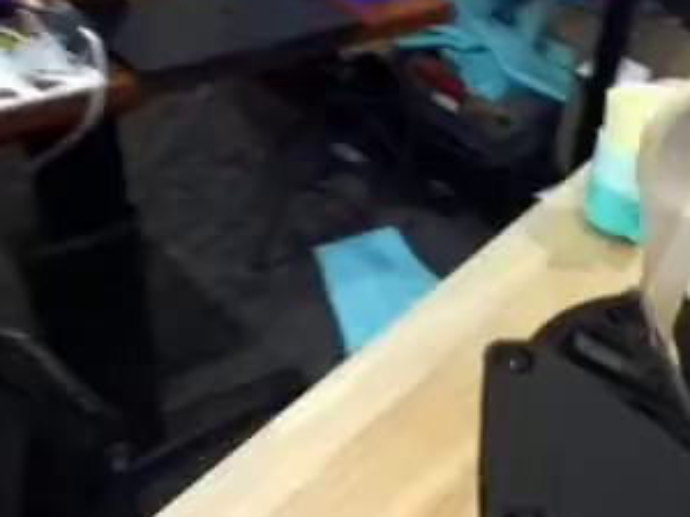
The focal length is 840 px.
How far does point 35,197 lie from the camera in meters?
1.074

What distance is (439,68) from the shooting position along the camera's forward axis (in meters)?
2.166

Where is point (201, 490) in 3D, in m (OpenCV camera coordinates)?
(-0.063, 0.105, 0.396)

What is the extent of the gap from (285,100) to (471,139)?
2.480 feet

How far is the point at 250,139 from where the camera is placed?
237.7cm

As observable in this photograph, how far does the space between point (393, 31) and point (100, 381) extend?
2.116 feet

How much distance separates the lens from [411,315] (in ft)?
1.631

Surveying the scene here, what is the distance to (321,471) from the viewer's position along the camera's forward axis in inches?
15.92

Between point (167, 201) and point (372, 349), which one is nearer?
point (372, 349)

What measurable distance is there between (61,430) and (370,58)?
4.837ft

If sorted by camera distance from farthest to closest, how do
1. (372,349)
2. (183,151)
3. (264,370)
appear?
(183,151) > (264,370) > (372,349)

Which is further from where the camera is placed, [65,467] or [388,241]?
[388,241]

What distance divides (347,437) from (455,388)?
6.7 cm

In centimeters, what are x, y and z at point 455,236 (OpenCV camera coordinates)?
(27.3, -5.4, 203.6)

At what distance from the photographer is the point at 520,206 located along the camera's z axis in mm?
2044

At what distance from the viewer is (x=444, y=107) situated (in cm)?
208.4

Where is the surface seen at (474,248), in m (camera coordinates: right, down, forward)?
(0.312, -0.025, 1.995)

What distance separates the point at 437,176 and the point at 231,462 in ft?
5.980

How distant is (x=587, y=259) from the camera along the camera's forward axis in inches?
21.56

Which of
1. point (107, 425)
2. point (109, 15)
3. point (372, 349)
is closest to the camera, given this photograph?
point (372, 349)

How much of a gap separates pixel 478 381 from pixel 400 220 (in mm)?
1642

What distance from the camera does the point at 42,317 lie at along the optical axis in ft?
3.810
